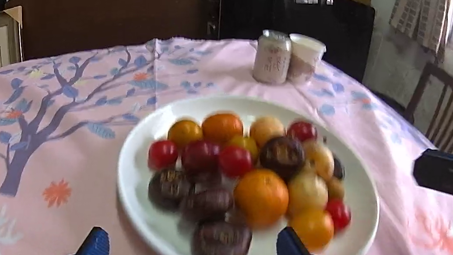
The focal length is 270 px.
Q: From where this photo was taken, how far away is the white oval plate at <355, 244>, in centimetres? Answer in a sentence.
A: The distance from the camera to the white oval plate at <355, 244> is 19.1 centimetres.
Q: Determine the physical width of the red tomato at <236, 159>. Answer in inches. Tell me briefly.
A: The red tomato at <236, 159> measures 1.1 inches across.
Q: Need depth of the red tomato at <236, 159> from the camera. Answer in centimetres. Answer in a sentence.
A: The red tomato at <236, 159> is at a depth of 22.3 centimetres.
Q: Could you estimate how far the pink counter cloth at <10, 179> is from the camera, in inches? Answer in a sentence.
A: From the viewpoint of this photo, the pink counter cloth at <10, 179> is 9.8 inches away.
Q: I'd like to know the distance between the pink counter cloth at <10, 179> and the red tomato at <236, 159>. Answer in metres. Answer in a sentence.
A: Measured in 3D, the distance from the pink counter cloth at <10, 179> to the red tomato at <236, 159> is 0.240 metres.
